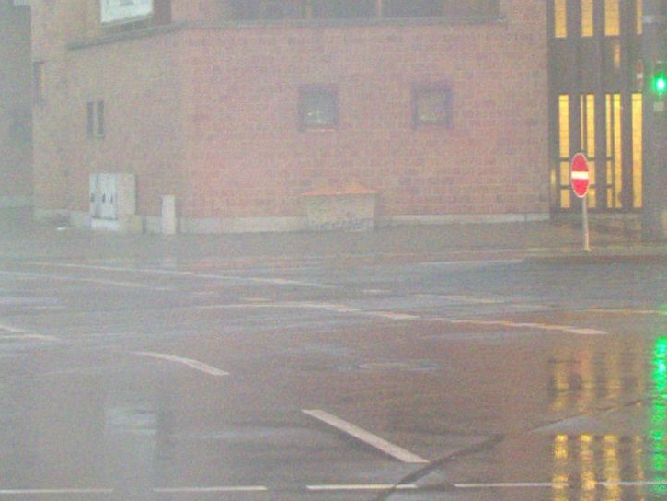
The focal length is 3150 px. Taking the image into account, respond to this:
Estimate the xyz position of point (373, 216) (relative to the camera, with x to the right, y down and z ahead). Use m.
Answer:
(0.84, -0.69, 65.69)

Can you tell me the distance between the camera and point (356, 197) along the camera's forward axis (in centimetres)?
6559

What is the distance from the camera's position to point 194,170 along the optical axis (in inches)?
2725

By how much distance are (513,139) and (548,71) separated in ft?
5.24

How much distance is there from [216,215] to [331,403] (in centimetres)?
466

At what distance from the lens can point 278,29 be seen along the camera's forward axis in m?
67.0

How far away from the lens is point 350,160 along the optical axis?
67044 mm

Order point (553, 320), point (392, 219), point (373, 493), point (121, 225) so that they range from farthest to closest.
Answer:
point (121, 225) > point (392, 219) > point (553, 320) > point (373, 493)

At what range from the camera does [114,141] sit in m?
77.0

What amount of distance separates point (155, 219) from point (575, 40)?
34.5 ft

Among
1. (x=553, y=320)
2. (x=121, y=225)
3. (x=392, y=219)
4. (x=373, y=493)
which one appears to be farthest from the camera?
(x=121, y=225)

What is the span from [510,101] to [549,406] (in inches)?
255

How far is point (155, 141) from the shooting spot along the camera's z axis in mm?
72521

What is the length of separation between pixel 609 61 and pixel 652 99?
1.55m

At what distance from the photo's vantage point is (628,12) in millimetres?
67041

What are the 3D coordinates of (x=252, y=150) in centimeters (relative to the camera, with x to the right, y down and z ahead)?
(-173, -211, 6706)

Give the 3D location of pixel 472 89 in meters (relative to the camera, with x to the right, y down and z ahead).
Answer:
(2.94, -3.38, 67.05)

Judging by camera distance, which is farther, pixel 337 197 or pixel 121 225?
pixel 121 225

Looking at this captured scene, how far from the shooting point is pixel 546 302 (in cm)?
3222

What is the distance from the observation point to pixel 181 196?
69711mm

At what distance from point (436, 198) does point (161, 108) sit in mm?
8074

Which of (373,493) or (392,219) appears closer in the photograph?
(373,493)

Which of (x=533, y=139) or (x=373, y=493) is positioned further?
(x=533, y=139)
